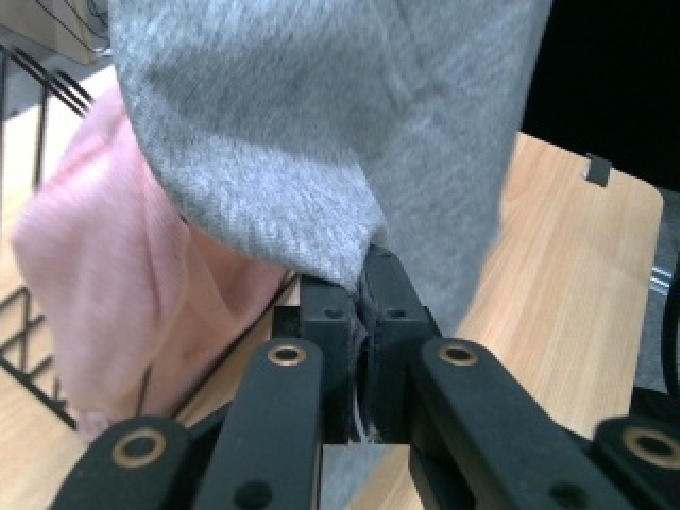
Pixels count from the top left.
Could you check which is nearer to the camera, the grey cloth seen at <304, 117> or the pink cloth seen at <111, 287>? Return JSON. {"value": "grey cloth"}
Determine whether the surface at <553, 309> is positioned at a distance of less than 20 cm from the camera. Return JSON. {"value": false}
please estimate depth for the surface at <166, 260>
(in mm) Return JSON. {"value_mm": 176}
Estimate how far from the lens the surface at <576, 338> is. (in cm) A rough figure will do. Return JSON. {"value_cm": 38}
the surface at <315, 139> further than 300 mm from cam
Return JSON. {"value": false}
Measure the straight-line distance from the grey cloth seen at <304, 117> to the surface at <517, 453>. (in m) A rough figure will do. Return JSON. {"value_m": 0.08}
